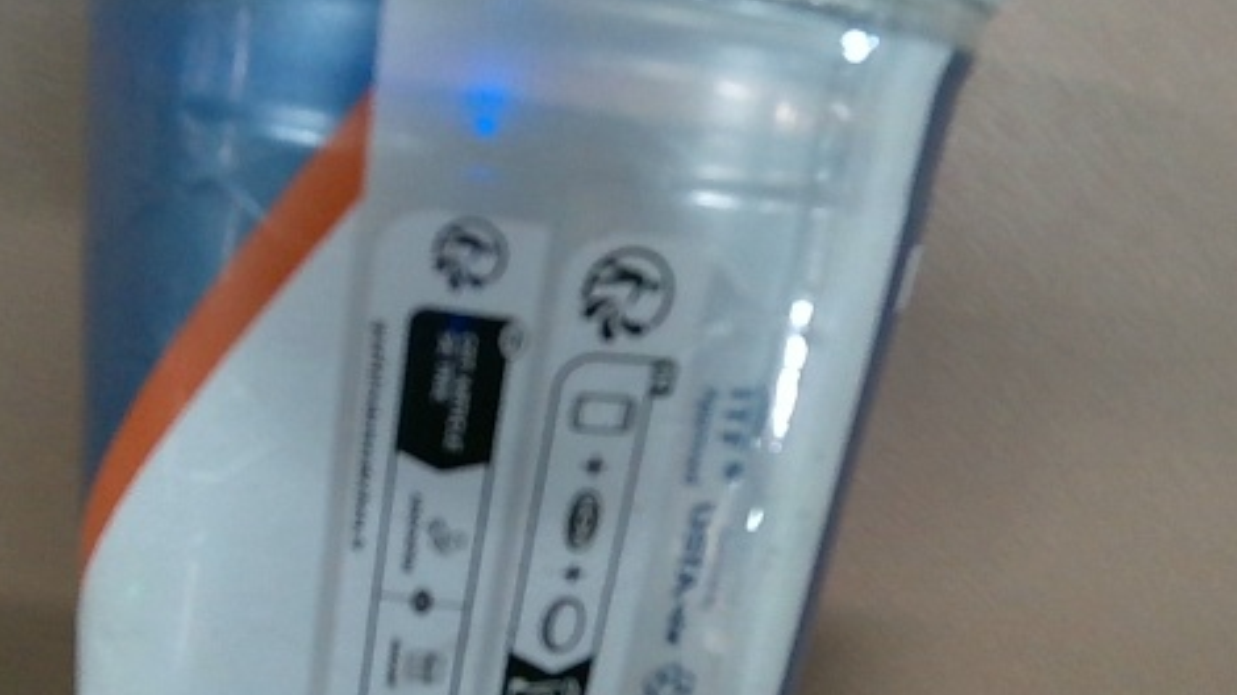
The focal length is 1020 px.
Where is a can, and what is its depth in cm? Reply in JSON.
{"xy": [514, 161], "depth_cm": 7.0}
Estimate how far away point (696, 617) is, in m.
0.084
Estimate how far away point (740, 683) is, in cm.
8.8
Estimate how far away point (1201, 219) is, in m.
0.125
